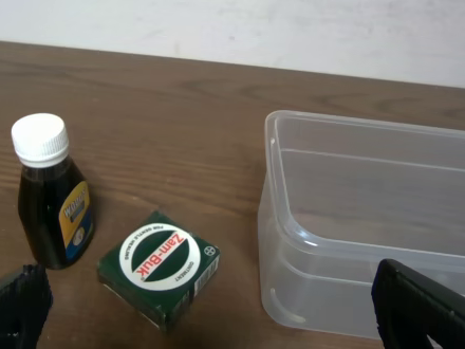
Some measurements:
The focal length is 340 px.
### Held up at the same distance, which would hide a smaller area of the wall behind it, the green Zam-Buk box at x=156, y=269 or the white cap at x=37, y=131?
the white cap

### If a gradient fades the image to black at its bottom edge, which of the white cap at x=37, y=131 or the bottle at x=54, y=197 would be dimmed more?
the bottle

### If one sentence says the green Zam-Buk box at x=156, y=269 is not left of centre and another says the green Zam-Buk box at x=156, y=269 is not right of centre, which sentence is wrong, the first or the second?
the first

